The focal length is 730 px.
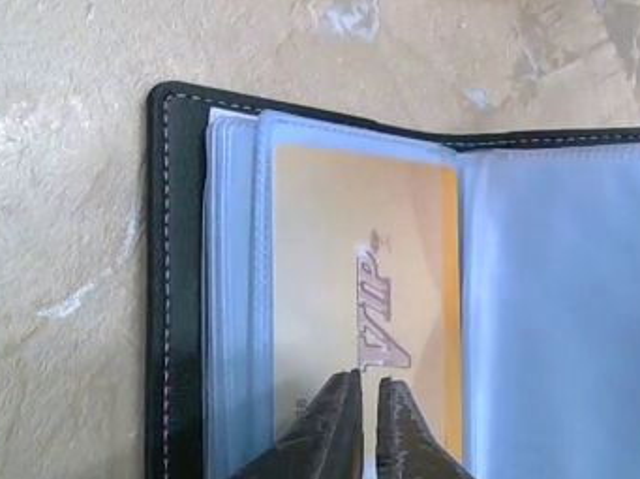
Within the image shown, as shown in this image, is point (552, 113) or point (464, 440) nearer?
point (464, 440)

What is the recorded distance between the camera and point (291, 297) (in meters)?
0.161

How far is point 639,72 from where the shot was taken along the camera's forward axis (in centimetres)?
26.0

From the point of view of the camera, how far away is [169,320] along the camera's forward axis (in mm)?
154

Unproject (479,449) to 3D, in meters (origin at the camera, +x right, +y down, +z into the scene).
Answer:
(0.042, 0.056, 0.188)

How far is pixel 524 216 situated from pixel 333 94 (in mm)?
58

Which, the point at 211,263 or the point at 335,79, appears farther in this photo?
the point at 335,79

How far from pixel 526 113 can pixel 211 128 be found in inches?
4.33

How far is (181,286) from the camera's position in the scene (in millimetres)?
155

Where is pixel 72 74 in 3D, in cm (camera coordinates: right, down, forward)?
(-4.8, -3.2, 15.2)

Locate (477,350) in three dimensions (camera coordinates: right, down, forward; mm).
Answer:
(42, 29, 189)

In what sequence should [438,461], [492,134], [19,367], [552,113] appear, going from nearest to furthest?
[438,461]
[19,367]
[492,134]
[552,113]

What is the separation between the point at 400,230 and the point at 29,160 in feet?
0.267

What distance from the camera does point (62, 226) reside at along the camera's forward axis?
14.9 centimetres

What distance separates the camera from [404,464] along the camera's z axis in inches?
3.75

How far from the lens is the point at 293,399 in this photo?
0.159 meters

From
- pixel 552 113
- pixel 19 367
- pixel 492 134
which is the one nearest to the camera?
pixel 19 367

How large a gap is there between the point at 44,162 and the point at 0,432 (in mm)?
51

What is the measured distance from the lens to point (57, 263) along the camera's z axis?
0.484 feet

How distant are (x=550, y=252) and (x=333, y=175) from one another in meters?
0.060

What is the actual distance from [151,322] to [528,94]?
13.7cm

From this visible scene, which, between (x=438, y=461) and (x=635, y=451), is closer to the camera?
(x=438, y=461)

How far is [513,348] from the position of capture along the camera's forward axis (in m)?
0.185
